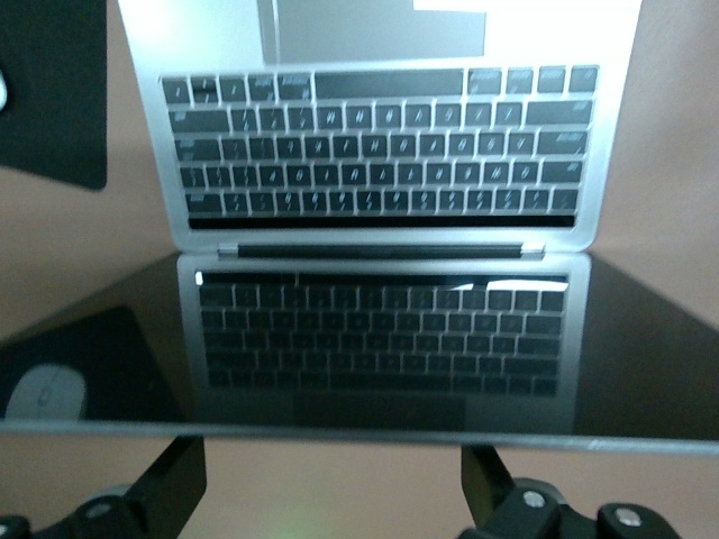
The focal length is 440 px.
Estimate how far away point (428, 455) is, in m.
0.40
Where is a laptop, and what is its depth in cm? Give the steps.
Pixel: (383, 168)
Edge pixels: (169, 215), (599, 215)
Size in pixels = 599 - 169 = 430 px
Physical size ≈ 30.2 cm
Depth = focal length · physical size / size in pixels = 440 · 30.2 / 430 = 30.9 cm
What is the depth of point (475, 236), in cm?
30.4
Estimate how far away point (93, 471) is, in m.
0.44
